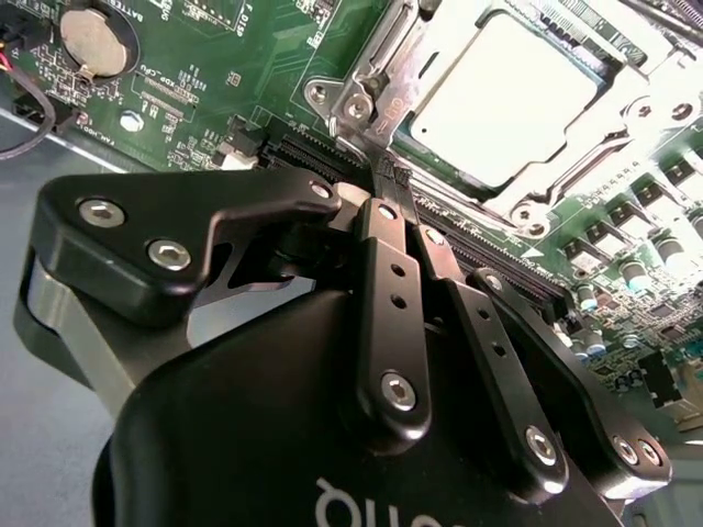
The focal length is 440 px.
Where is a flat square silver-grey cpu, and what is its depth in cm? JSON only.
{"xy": [508, 98], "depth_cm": 12.7}
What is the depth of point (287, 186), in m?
0.111
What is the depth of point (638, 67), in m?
0.121
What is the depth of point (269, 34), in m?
0.130
